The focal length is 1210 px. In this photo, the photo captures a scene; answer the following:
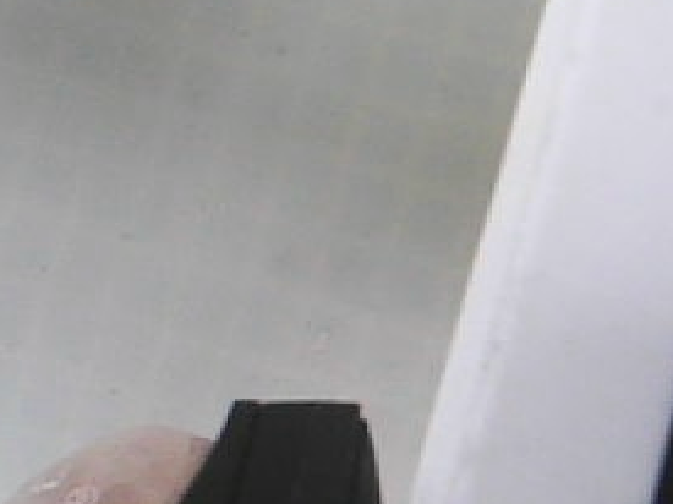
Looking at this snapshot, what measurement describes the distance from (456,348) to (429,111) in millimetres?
231

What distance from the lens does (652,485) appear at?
0.313 feet

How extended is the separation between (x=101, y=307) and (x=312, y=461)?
0.787 ft

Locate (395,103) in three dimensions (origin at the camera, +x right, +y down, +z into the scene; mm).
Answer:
(16, -40, 325)

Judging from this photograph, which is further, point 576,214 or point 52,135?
point 52,135

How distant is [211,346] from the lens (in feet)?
1.09

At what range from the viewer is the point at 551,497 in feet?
0.31

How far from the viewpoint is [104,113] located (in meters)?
0.34

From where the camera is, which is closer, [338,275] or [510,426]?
[510,426]

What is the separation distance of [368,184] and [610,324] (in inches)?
9.22

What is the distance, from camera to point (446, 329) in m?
0.33

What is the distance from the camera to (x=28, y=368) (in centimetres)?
34.2

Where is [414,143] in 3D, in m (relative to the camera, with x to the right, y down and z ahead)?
(0.021, -0.029, 0.325)

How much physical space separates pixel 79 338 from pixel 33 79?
7.4cm

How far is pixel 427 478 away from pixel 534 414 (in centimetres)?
1.0

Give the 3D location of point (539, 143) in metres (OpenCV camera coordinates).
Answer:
(0.016, -0.009, 0.095)

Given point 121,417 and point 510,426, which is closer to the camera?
point 510,426

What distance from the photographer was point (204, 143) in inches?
13.28

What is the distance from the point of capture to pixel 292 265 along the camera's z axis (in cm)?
33.1

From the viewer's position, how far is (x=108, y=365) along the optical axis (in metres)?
0.34

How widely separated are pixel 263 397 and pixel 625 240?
24.1 centimetres
